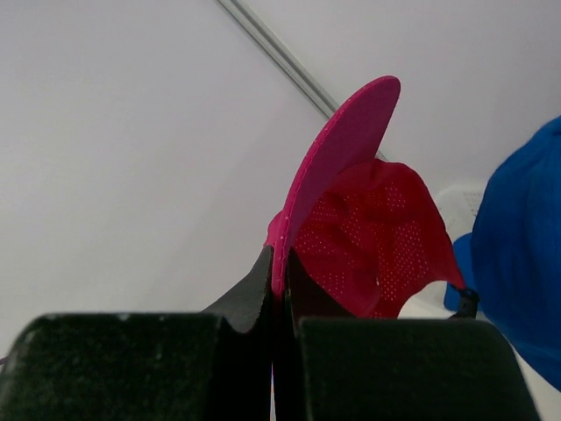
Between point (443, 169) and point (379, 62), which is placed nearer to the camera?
point (379, 62)

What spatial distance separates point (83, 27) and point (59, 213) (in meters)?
0.301

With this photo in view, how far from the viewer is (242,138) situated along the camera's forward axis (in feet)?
2.237

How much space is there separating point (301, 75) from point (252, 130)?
0.148 meters

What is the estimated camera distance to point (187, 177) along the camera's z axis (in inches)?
25.35

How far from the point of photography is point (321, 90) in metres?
0.714

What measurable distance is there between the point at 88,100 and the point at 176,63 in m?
0.161

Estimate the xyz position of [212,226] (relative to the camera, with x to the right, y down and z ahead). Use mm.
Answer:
(-142, 28, 678)

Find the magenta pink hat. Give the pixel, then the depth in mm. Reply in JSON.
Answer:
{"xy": [372, 241], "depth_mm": 223}

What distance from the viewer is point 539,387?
486mm

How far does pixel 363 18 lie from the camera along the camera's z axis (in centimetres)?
48.7

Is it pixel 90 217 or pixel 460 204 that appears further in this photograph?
pixel 460 204

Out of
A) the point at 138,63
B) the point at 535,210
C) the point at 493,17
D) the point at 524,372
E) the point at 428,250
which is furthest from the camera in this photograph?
the point at 138,63

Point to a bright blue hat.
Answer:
(524,263)

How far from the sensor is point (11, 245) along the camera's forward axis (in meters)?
0.535

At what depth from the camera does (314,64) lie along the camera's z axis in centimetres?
65.5

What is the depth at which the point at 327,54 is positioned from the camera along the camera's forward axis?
60.7 centimetres

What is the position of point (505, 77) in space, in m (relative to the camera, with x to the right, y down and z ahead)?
(0.283, -0.173, 0.434)

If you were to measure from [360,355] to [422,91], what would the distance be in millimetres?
595
